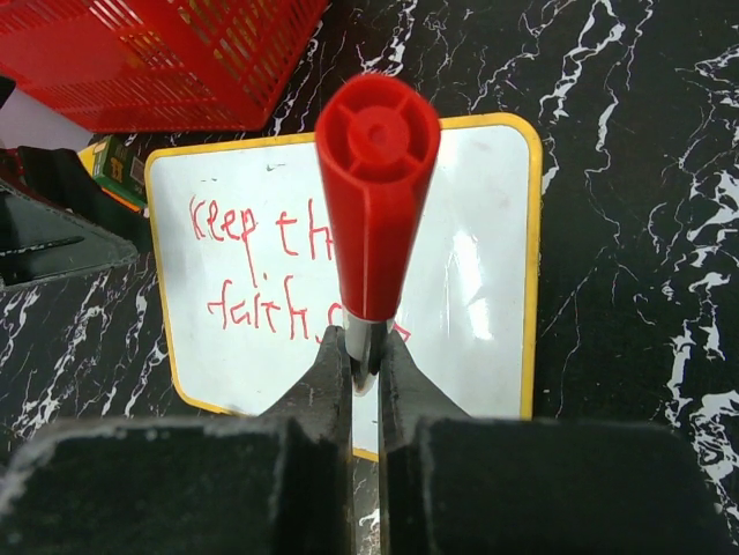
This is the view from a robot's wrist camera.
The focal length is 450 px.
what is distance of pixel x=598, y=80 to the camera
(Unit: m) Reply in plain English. I'd estimate 0.384 meters.
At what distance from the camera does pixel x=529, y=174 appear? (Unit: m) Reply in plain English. Around 0.228 meters.
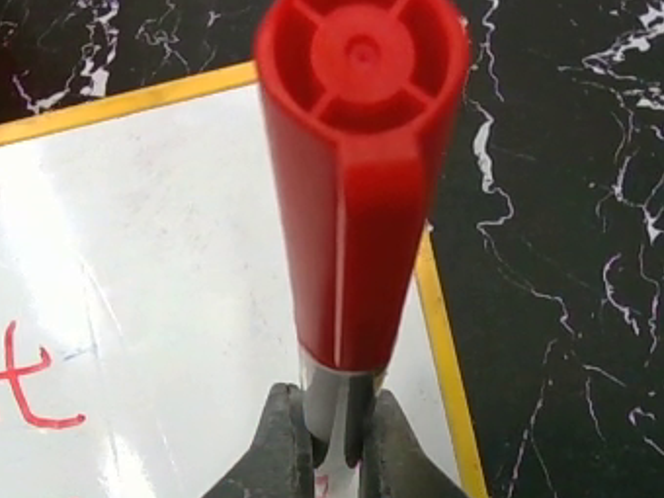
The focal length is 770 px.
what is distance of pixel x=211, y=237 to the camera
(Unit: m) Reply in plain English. I'd estimate 0.198 meters.
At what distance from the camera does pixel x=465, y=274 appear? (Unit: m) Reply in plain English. Around 0.329 meters.
